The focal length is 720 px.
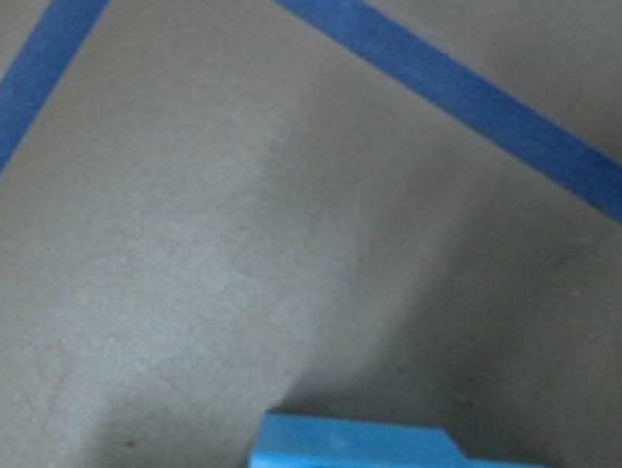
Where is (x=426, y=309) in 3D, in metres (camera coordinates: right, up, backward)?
(0.024, -0.015, -0.145)

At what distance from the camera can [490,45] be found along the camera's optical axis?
0.482ft

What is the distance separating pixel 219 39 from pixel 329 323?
0.203 ft

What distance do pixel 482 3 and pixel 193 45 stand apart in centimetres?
5.9

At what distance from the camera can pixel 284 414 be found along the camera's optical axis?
0.145m

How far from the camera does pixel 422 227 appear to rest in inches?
5.74

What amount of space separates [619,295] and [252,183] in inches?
3.09

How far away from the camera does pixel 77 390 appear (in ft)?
0.478

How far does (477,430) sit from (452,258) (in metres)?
0.035

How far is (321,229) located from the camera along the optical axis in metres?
0.146

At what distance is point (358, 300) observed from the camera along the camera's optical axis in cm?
14.6

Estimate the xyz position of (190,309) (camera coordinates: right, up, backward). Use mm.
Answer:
(-25, -15, -146)

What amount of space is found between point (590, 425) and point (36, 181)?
0.124m

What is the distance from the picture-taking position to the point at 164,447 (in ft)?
0.476

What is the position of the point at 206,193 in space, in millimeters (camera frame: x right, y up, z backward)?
(-21, 8, -147)

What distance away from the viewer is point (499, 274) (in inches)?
5.73

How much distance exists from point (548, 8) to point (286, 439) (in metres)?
0.100

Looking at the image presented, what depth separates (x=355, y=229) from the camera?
14.6cm
